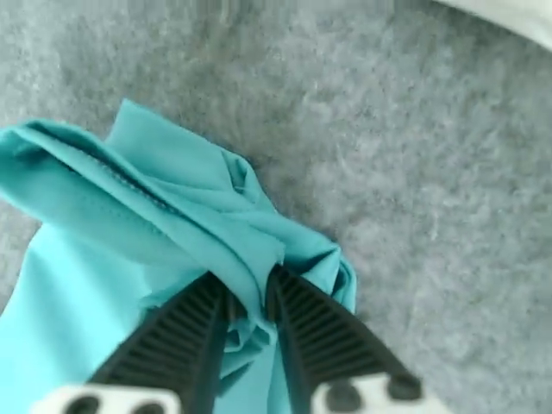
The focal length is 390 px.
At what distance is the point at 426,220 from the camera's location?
0.129 m

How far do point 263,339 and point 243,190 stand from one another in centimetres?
5.0

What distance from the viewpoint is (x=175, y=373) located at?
8.4 centimetres

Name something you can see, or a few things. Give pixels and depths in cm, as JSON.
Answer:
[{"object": "teal shirt", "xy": [130, 198], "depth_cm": 11.2}]

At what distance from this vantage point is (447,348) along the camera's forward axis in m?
0.145

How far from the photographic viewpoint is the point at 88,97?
120 millimetres

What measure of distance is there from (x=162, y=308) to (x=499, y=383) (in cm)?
13.1

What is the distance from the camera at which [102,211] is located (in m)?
0.115

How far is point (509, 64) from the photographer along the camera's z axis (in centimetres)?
11.2

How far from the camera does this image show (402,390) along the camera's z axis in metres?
0.075

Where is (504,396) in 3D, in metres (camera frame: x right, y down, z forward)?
(0.091, 0.074, 0.150)

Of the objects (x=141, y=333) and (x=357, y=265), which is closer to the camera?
(x=141, y=333)

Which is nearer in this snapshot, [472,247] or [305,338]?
[305,338]

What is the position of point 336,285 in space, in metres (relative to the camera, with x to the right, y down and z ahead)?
(0.024, 0.028, 0.136)

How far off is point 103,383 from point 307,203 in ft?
0.250

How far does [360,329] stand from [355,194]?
47 millimetres

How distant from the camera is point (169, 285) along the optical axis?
0.404ft

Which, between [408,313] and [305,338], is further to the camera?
[408,313]
